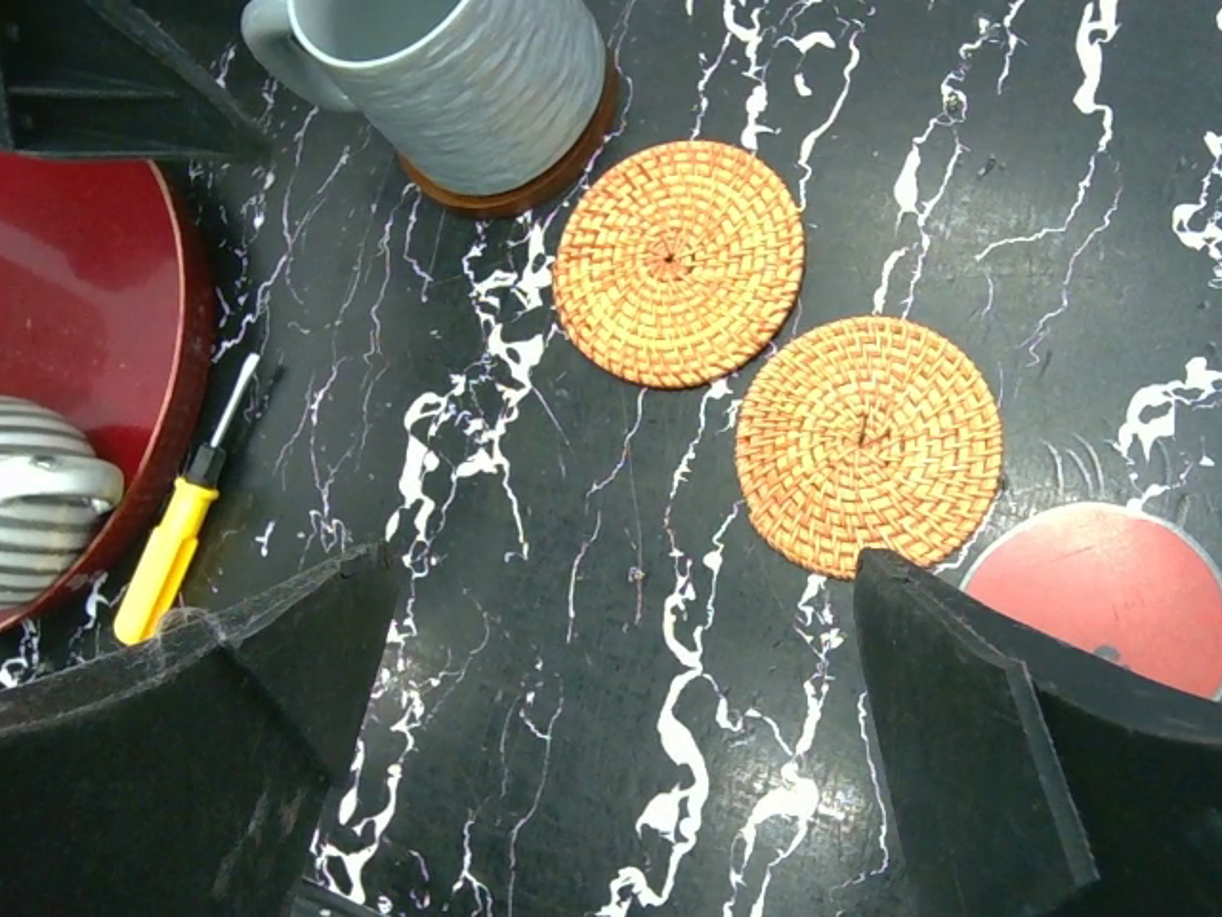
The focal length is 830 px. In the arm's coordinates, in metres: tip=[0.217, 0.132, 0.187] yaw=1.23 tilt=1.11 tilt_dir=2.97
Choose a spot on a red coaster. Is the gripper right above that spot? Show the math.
Red coaster: at (1095, 574)
Going straight down, the gripper lands at: (782, 606)
Gap right in the picture ≈ 0.108 m
Gap up in the picture ≈ 0.007 m
Picture right, in the arm's axes = (cos(yaw), sin(yaw)) = (cos(1.23), sin(1.23)) = (0.334, 0.942)
Picture up, in the arm's axes = (-sin(yaw), cos(yaw)) = (-0.942, 0.334)
Move = gap right × picture right + gap up × picture up = 0.108 × (0.334, 0.942) + 0.007 × (-0.942, 0.334) = (0.029, 0.104) m
Target = tip + move = (0.217, 0.132) + (0.029, 0.104) = (0.246, 0.236) m
Distance to move = √(0.029² + 0.104²) = 0.108 m
Lined up (within 0.02 m)? 0.108 ≥ 0.02, so no
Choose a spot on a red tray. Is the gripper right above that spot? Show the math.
Red tray: at (94, 319)
Going straight down, the gripper lands at: (782, 606)
Gap right in the picture ≈ -0.361 m
Gap up in the picture ≈ 0.159 m
Picture right, in the arm's axes = (cos(yaw), sin(yaw)) = (cos(1.23), sin(1.23)) = (0.334, 0.942)
Picture up, in the arm's axes = (-sin(yaw), cos(yaw)) = (-0.942, 0.334)
Move = gap right × picture right + gap up × picture up = -0.361 × (0.334, 0.942) + 0.159 × (-0.942, 0.334) = (-0.270, -0.287) m
Target = tip + move = (0.217, 0.132) + (-0.270, -0.287) = (-0.053, -0.155) m
Distance to move = √((-0.270)² + (-0.287)²) = 0.394 m
Lined up (within 0.02 m)? 0.394 ≥ 0.02, so no
